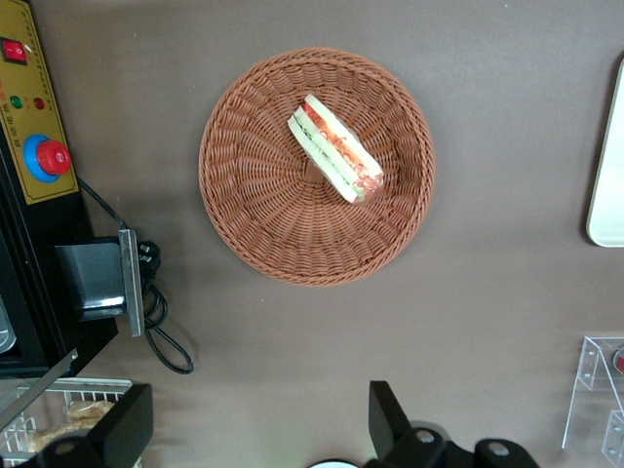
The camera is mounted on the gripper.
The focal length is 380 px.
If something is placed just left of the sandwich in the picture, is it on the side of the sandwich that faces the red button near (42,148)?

yes

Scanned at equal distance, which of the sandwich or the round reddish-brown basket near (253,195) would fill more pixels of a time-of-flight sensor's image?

the round reddish-brown basket

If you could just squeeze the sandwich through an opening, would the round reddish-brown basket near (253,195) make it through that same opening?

no

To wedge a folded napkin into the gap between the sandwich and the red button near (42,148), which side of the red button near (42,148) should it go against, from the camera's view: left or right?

right

